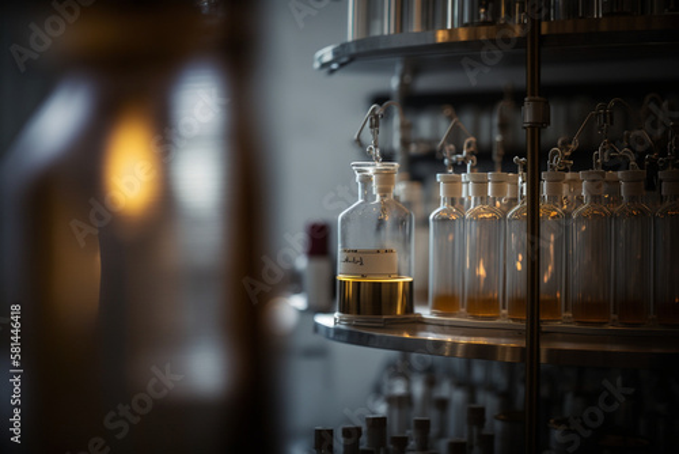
Is the surface at 11,241 farther from the camera than the white label on bottle located at 368,263, or is it the other way around?
[a] the surface at 11,241
[b] the white label on bottle located at 368,263
[a]
From the camera's point of view, is the clear glass flask located at 376,253 more than 0.77 metres away?
[a] No
[b] Yes
[b]
How far from the camera would you say the surface at 383,301 is?
[a] 0.62 metres
[b] 0.33 metres
[c] 1.16 metres
[d] 2.17 metres
[c]
I'd like to know which is nearer the camera: the surface at 61,313 or the surface at 139,147.
[a] the surface at 61,313
[b] the surface at 139,147
[a]
